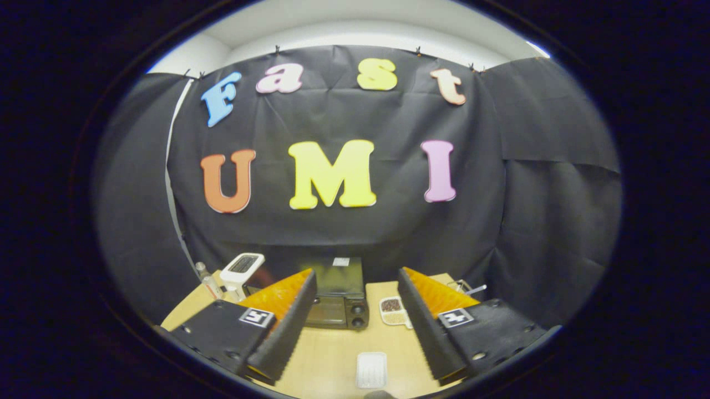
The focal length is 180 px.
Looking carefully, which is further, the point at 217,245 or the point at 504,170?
the point at 504,170

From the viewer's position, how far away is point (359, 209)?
71.5 centimetres

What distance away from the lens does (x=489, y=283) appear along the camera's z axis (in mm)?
736

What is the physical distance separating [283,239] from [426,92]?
1.015 metres

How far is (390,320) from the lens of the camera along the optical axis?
1.426 ft

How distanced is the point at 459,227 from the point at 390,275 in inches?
16.25

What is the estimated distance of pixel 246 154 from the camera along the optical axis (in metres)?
0.634

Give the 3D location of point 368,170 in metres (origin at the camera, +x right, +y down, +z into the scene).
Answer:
(0.034, -0.145, 0.706)

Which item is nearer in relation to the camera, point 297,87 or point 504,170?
point 297,87

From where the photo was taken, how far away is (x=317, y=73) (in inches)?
23.94

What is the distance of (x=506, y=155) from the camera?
661 mm

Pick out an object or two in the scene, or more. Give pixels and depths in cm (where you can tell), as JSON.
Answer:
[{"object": "pale empty tray", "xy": [371, 369]}, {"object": "wooden table", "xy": [333, 354]}, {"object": "toaster oven", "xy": [337, 302], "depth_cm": 34.7}]

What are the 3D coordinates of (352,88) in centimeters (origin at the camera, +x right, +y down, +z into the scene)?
(-3.4, -58.3, 64.6)

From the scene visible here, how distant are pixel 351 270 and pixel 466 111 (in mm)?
950

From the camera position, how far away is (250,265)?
52.4 centimetres

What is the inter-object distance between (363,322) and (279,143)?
778 mm

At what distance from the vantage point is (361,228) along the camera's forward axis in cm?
71.7
